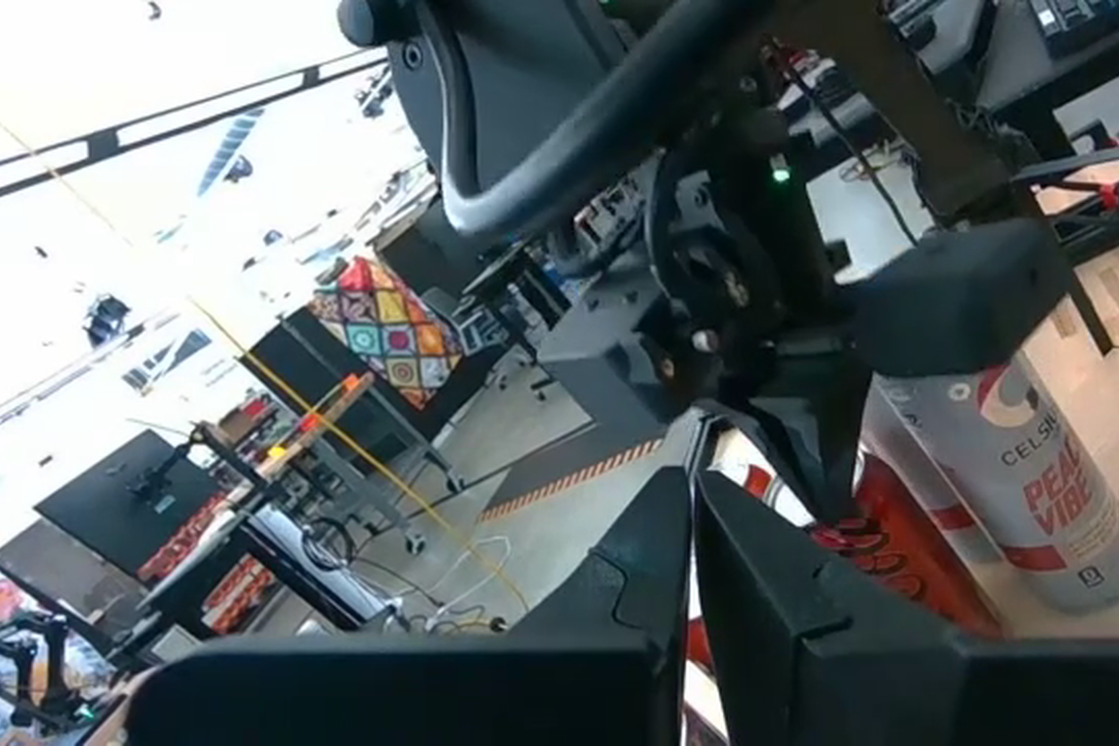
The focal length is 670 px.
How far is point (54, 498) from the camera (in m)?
2.498
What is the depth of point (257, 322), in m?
4.559
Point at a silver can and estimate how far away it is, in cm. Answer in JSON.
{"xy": [985, 421], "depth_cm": 27.1}
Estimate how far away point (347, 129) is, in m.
4.812
